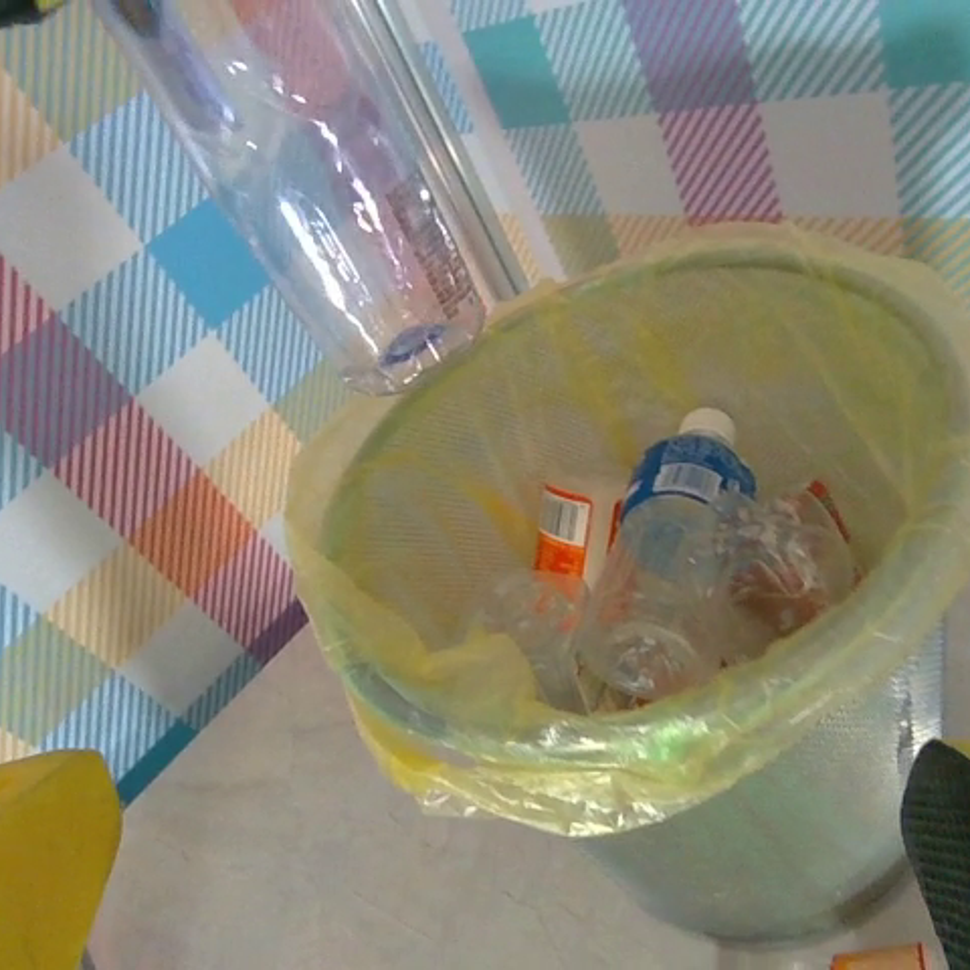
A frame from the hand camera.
Relative to the jaws, the side-to-side position of the bin near (770, 338) is 12.9 cm right.
